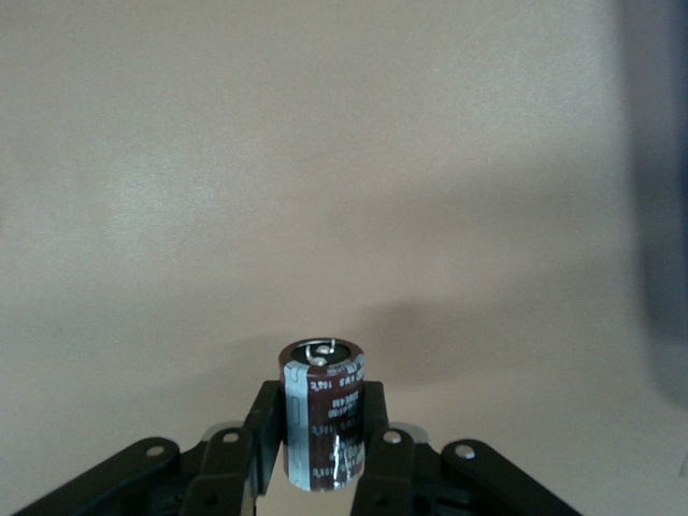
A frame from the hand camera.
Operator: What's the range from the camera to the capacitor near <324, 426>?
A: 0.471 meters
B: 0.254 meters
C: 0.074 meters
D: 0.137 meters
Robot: D
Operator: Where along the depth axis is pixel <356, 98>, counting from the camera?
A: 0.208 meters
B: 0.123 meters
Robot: A
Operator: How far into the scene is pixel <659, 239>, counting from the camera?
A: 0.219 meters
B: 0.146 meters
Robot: A
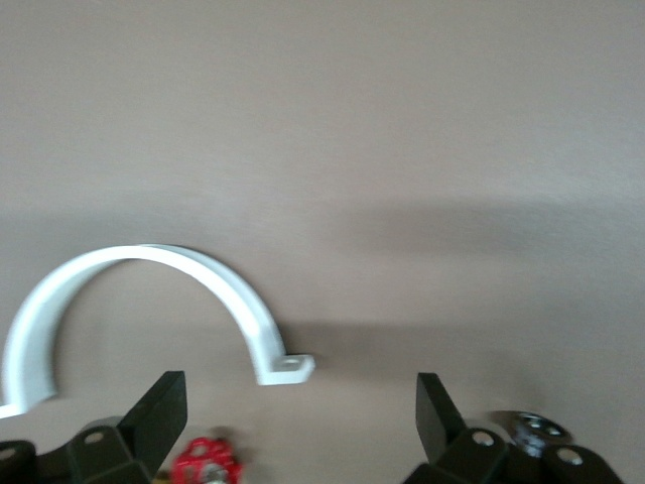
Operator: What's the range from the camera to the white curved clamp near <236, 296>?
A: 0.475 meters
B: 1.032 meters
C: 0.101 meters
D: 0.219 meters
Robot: D
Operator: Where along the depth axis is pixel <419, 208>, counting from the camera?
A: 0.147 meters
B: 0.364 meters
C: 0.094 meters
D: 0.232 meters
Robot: D
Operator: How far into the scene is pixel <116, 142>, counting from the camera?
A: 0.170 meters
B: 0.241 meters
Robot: B
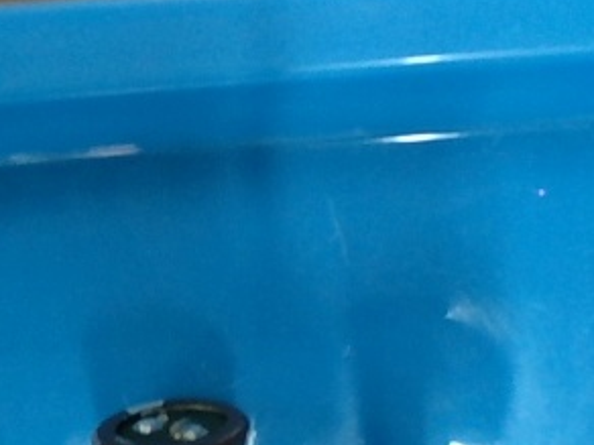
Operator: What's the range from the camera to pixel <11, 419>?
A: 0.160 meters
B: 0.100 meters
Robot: A
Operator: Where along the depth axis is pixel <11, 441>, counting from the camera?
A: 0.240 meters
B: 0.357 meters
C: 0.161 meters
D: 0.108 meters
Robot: C
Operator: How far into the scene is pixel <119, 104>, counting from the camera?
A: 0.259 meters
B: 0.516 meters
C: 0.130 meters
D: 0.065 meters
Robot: C
